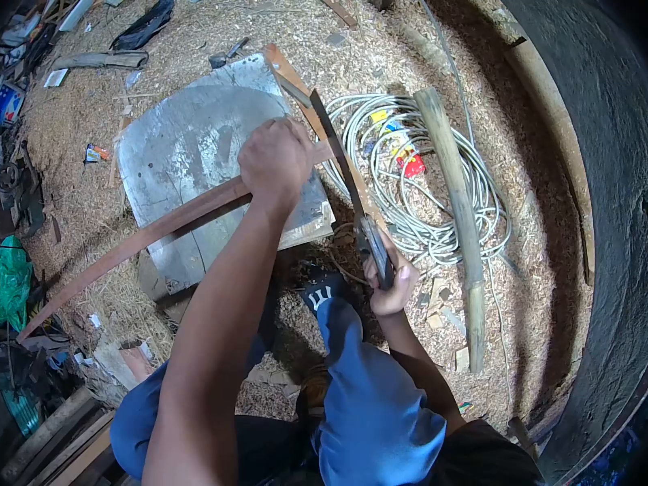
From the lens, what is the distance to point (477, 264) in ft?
1.604

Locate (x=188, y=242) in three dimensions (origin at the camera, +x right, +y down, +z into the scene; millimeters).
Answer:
(-215, -1, 357)

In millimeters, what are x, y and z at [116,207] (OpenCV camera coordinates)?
(-612, -112, 545)

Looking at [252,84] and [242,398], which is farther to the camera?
[242,398]

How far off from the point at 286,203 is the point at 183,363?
207 mm

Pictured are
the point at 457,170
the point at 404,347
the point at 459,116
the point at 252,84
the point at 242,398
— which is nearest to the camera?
the point at 252,84

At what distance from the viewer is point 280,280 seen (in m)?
0.591

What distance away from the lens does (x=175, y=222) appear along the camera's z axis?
333mm

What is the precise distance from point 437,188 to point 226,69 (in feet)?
1.669

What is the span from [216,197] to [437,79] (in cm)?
56.4

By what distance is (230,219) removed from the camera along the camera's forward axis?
35.6cm

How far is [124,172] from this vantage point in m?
0.320

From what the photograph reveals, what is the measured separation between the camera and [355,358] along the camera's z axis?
295 millimetres

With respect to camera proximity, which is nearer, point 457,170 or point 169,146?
point 169,146

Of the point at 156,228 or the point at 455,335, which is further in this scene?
the point at 455,335

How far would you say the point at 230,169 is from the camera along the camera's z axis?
1.126 feet

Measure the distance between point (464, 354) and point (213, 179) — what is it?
79.2 centimetres

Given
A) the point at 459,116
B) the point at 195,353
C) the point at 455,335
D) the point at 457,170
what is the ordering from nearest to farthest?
the point at 195,353, the point at 457,170, the point at 459,116, the point at 455,335

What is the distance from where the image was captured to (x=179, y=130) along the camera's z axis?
12.63 inches

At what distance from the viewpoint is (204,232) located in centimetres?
35.7

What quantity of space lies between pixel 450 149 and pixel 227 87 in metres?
0.410

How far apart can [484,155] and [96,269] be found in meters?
0.886

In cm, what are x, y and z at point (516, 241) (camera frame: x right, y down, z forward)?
(50.8, -0.9, 51.2)
